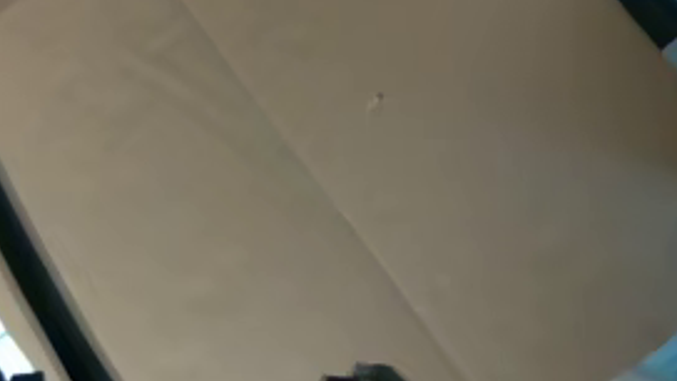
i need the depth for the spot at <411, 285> It's roughly 99.1cm from the lens.
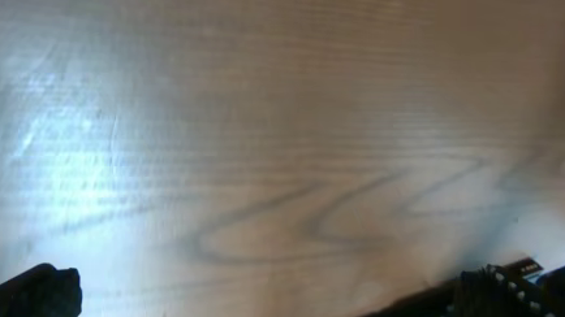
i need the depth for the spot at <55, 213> It's roughly 21.1cm from the lens.
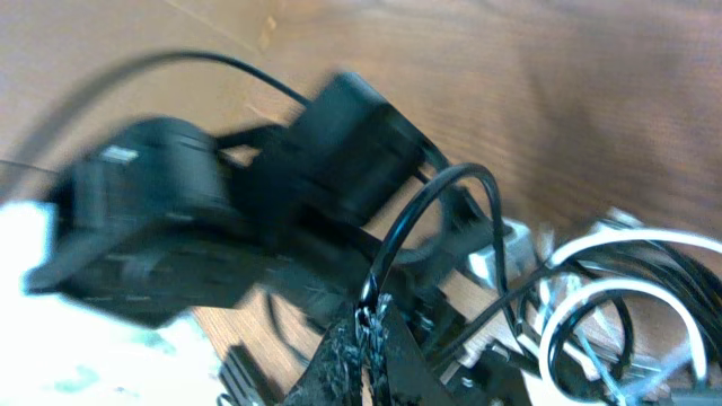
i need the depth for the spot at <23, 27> It's roughly 59.2cm from the lens.
